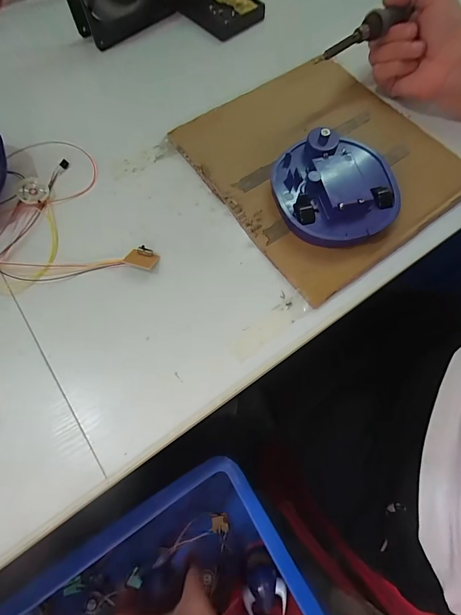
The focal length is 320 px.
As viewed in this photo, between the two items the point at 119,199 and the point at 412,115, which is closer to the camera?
the point at 119,199

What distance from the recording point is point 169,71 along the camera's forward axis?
426mm

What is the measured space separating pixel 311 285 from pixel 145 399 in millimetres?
158

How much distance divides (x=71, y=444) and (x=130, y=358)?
0.227 feet

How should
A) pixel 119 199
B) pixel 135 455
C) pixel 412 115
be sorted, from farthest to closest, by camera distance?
pixel 412 115 > pixel 119 199 > pixel 135 455

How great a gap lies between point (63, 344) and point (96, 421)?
0.213 feet

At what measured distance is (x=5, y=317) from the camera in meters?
0.253

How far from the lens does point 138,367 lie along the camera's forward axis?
0.242 m

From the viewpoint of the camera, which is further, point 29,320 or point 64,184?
point 64,184

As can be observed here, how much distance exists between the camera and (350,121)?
0.330 metres

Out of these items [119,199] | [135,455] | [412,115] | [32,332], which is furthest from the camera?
[412,115]

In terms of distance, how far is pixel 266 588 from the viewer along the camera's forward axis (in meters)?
0.444

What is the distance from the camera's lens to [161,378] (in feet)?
0.789

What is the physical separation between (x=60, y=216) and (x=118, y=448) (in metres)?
0.208

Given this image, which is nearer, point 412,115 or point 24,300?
point 24,300

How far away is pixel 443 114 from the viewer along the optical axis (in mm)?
336

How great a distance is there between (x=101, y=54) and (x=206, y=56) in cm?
12.8

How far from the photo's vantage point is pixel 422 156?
31.8cm

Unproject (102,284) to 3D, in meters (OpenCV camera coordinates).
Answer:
(-0.105, -0.019, 0.265)

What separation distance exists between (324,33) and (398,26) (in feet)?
0.608

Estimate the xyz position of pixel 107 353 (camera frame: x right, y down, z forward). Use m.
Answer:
(-0.094, 0.035, 0.245)

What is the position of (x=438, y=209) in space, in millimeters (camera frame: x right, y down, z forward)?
(192, -90, 295)

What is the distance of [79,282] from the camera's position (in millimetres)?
264
